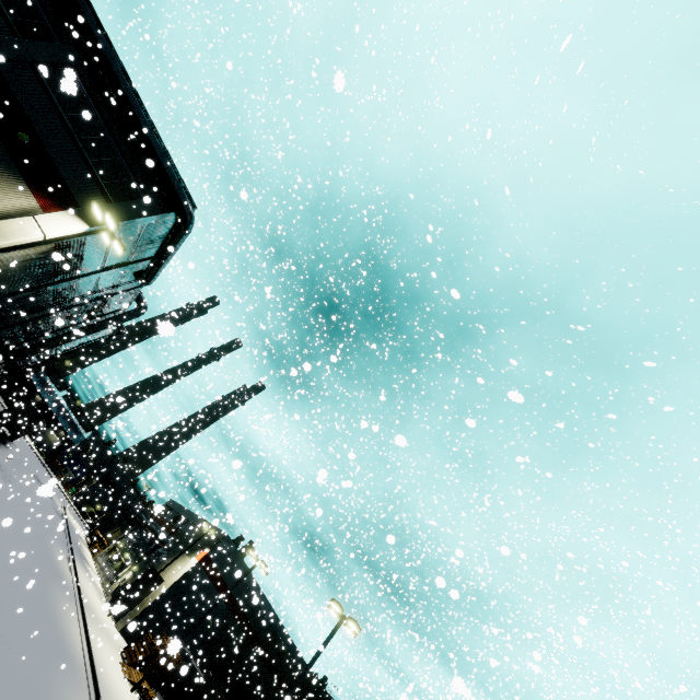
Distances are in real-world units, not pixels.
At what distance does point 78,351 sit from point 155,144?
36.4m

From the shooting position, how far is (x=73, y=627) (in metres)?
20.2

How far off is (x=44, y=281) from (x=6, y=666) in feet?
63.4

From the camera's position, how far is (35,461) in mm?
58156

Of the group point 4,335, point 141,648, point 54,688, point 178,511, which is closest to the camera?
point 54,688

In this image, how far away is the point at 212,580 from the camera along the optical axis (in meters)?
35.5

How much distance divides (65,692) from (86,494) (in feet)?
243

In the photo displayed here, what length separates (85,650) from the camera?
758 inches

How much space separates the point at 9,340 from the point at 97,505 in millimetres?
58166

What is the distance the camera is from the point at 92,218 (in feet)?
56.4

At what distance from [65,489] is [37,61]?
8418 cm

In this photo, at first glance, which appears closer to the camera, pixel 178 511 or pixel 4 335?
pixel 4 335

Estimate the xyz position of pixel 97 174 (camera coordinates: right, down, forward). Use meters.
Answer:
(-12.83, -8.93, 17.81)

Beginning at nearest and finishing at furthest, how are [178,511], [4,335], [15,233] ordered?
[15,233] → [4,335] → [178,511]

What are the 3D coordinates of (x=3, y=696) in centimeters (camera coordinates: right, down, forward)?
(-983, 983, 994)

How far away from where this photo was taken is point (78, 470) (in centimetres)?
7775

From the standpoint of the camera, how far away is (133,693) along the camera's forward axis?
21.9 meters

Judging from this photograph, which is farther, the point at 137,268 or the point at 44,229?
the point at 137,268

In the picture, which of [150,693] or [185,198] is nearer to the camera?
[185,198]

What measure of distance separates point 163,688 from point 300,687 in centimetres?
1571

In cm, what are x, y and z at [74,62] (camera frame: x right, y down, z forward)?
(-1395, -1456, 1775)

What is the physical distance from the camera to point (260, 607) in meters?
37.9

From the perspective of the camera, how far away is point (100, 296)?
1196 inches
